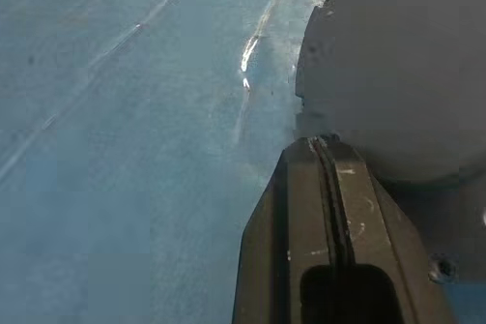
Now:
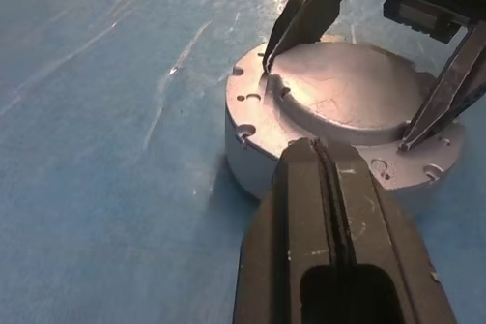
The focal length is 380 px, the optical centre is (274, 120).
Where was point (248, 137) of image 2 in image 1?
moved
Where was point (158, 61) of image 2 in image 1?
[236, 30]
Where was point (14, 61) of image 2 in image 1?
[81, 34]
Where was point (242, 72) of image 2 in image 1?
moved
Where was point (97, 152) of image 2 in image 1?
[182, 144]
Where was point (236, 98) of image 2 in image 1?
moved
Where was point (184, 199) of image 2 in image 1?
hidden
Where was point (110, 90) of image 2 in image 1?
[187, 67]
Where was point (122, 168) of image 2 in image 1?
[213, 165]
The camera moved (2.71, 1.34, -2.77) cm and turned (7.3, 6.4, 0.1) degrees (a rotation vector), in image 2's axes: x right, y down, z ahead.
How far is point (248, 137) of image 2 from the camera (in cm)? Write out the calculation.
In image 1: it moved, so can't triangulate
Depth ≈ 13.2 cm
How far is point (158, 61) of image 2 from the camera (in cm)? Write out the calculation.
In image 1: (236, 30)
Lens distortion: small
With the camera's turn undone = (236, 30) rotated by (-7.3, -6.4, -0.1) degrees = (194, 79)
Shift in x = 194 − 158 = 36 px
Pixels from centre = 194 − 274 = -80 px
Depth = (focal length × move right − pixels from centre × move ahead) ÷ shift = (380 × 2.71 − (-80) × (-2.77)) ÷ 36 = (1029.8 − 221.6) ÷ 36 = 808.2 ÷ 36 = 22.5 cm
